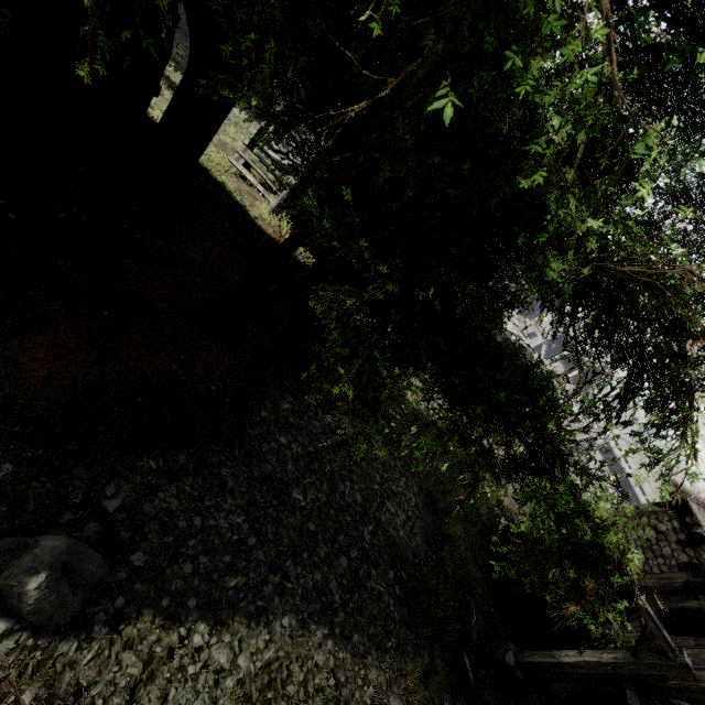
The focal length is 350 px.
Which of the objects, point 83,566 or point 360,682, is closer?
point 83,566

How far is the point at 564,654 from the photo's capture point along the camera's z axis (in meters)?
8.37

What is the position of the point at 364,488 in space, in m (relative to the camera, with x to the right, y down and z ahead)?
(0.31, 3.63, 9.40)

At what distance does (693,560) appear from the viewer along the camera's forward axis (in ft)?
31.4

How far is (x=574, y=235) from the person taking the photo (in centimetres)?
246

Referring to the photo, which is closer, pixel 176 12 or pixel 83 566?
pixel 83 566

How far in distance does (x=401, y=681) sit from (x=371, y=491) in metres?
3.79

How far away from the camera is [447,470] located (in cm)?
1348

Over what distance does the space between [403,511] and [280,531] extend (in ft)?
14.6

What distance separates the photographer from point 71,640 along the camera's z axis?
4.19 metres

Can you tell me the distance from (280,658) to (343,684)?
1438 millimetres

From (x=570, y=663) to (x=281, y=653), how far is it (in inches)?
278

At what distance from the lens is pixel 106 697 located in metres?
4.14

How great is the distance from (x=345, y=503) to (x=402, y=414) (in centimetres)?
492

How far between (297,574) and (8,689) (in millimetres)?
4018

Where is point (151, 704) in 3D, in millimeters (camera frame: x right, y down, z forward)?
(-2495, 4368, 4375)

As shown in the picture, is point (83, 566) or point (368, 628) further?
point (368, 628)

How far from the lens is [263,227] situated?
1302 centimetres

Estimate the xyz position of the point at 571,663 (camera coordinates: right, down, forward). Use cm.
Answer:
(506, 721, 816)

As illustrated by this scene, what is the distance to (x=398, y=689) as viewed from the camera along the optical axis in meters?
6.94

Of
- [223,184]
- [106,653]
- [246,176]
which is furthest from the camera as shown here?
[246,176]

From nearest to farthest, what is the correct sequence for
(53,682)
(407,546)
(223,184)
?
(53,682) < (407,546) < (223,184)

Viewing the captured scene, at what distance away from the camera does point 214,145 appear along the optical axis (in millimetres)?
13367
